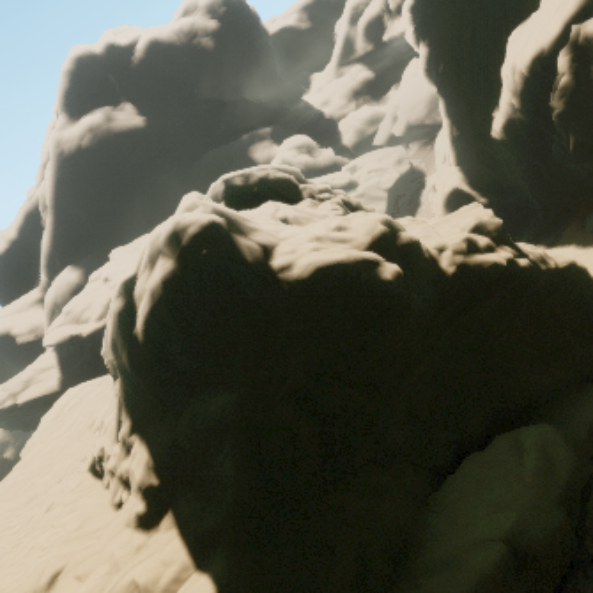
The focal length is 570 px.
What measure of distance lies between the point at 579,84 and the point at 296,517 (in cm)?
2509

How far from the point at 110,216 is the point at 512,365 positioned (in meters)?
76.7

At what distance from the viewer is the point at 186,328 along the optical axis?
1217 cm

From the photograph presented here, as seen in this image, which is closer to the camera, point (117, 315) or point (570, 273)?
point (117, 315)

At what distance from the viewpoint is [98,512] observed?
1453cm

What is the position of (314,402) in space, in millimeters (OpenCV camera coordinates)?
(443, 2532, 13150)

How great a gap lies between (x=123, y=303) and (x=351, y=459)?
6.63m

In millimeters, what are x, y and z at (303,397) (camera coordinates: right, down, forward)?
(196, 2392, 13102)

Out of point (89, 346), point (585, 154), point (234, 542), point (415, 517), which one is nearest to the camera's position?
point (234, 542)

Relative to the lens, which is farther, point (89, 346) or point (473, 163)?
point (89, 346)

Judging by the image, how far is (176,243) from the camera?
12261 millimetres

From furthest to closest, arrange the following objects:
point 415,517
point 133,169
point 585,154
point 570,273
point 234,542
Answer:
point 133,169 → point 585,154 → point 570,273 → point 415,517 → point 234,542

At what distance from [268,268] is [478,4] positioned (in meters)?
32.6

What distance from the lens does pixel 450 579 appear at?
1125 centimetres

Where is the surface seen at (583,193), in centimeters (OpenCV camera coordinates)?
(1789, -633, 3439)

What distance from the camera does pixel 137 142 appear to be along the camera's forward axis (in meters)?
86.3

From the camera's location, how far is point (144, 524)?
41.1ft

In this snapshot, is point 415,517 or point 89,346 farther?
point 89,346

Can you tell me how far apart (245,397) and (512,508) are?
6596 millimetres

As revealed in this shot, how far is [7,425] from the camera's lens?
185 feet

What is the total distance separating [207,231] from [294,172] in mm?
10226

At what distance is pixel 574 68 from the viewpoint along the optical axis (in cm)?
2698

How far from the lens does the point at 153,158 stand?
85.8 meters
